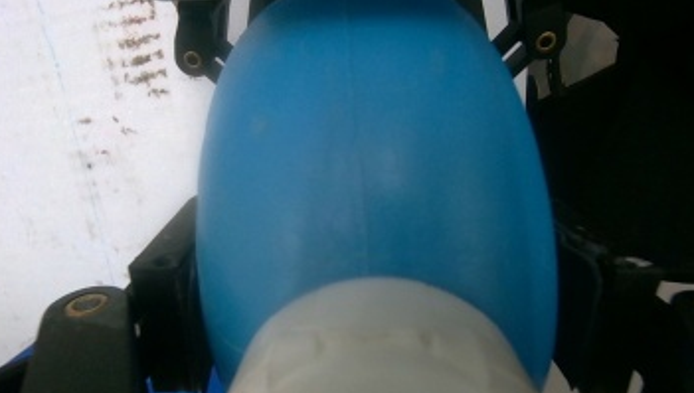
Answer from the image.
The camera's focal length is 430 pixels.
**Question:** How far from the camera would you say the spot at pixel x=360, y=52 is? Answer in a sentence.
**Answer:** Measured from the camera, the spot at pixel x=360, y=52 is 2.7 inches away.

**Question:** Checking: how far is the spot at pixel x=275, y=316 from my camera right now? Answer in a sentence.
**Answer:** The spot at pixel x=275, y=316 is at a depth of 2.4 inches.

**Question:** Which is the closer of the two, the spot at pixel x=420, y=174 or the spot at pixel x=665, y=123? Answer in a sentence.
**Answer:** Out of the spot at pixel x=420, y=174 and the spot at pixel x=665, y=123, closest to the camera is the spot at pixel x=420, y=174.

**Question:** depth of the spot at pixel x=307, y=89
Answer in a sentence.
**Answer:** The spot at pixel x=307, y=89 lies at roughly 2.6 inches from the camera.

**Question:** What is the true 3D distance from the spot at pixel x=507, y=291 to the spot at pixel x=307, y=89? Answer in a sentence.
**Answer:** A straight line from the spot at pixel x=507, y=291 to the spot at pixel x=307, y=89 would be 1.7 inches long.

